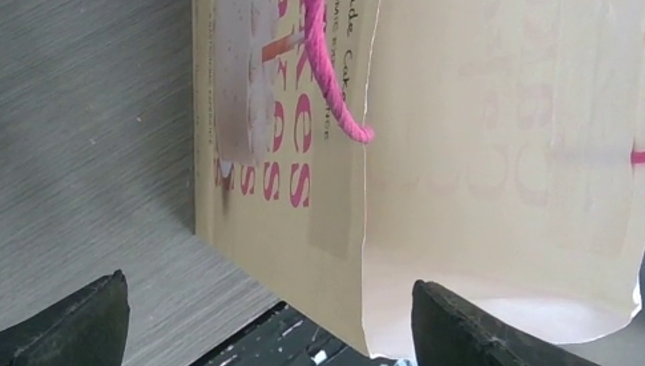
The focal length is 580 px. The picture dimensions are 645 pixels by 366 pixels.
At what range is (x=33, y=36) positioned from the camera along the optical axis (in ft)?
1.184

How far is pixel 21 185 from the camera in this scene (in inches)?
14.20

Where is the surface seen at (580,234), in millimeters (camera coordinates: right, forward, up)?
(99, 227, -20)

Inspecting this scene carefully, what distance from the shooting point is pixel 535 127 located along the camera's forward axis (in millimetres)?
229

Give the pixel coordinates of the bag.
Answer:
(512, 97)

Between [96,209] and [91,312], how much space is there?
28.6 cm

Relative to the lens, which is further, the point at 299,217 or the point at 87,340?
the point at 299,217

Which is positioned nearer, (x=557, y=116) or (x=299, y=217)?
(x=299, y=217)

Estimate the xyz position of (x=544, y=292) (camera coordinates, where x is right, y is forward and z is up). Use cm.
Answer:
(8.5, 22.5, -4.2)

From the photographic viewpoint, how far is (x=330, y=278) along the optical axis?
182 mm

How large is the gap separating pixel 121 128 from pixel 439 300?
314 mm

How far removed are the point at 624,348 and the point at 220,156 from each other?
1.686ft

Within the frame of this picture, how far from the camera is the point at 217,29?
332 mm

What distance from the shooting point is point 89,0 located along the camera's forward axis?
1.232 feet

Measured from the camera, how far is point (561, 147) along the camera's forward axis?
0.229 m

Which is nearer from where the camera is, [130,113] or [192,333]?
[130,113]

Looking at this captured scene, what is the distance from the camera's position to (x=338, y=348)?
470mm

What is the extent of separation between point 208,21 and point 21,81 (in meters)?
0.126
